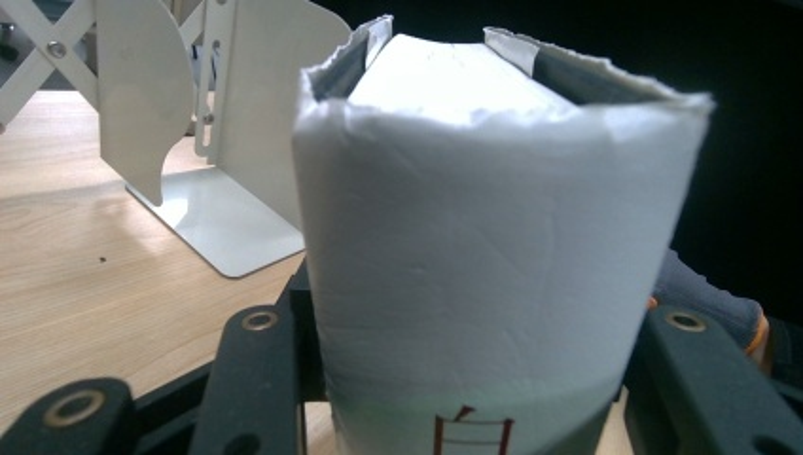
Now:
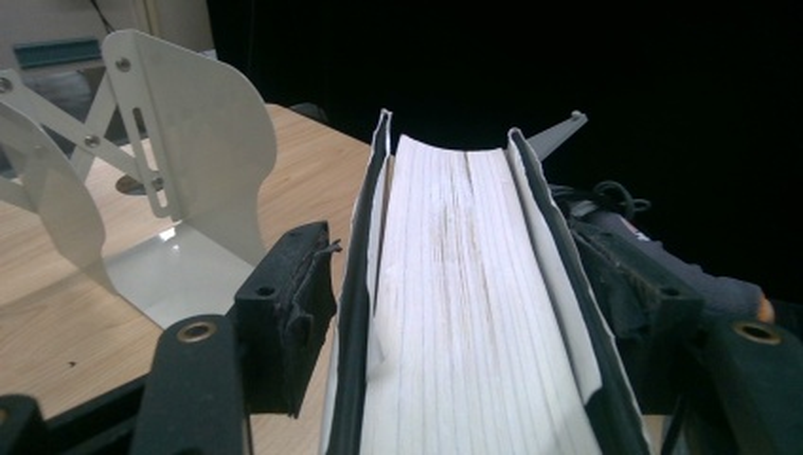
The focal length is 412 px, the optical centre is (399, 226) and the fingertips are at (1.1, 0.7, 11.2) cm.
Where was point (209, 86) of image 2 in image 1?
[293, 29]
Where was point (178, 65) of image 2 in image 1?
[273, 4]
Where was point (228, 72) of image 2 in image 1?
[325, 18]
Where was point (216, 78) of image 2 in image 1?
[305, 23]
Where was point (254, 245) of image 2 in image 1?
[289, 200]
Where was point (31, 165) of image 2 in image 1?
[110, 64]
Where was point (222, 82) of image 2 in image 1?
[309, 28]
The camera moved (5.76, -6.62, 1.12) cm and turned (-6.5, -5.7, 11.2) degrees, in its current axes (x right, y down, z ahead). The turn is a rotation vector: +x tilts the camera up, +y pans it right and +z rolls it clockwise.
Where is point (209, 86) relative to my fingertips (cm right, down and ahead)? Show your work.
In image 1: (293, 29)
Lens distortion: small
Without the rotation = (293, 29) rotated by (6.5, 5.7, -11.2) degrees = (289, -4)
Parallax in y = -4 − 86 = -90 px
Pixels from centre = -4 − 226 = -230 px
Depth = (focal length × move down − pixels from centre × move ahead) / parallax = (412 × (-6.62) − (-230) × 1.12) / (-90) = (-2727.44 − (-257.6)) / (-90) = -2469.84 / (-90) = 27.4 cm
Right of the camera ≈ -12.8 cm
Down from the camera ≈ -9.4 cm
From the fingertips = (right, down, depth) − fingertips = (-12.8, -9.4, 27.4) − (1.1, 0.7, 11.2) = (-13.9, -10.1, 16.2) cm
Between the fingers? no
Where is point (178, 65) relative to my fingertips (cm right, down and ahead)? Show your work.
In image 1: (273, 4)
Lens distortion: small
Without the rotation = (273, 4) rotated by (6.5, 5.7, -11.2) degrees = (263, -25)
Parallax in y = -25 − 65 = -90 px
Pixels from centre = -25 − 226 = -251 px
Depth = (focal length × move down − pixels from centre × move ahead) / parallax = (412 × (-6.62) − (-251) × 1.12) / (-90) = (-2727.44 − (-281.12)) / (-90) = -2446.32 / (-90) = 27.2 cm
Right of the camera ≈ -14.7 cm
Down from the camera ≈ -10.8 cm
From the fingertips = (right, down, depth) − fingertips = (-14.7, -10.8, 27.2) − (1.1, 0.7, 11.2) = (-15.8, -11.5, 16.0) cm
Between the fingers? no
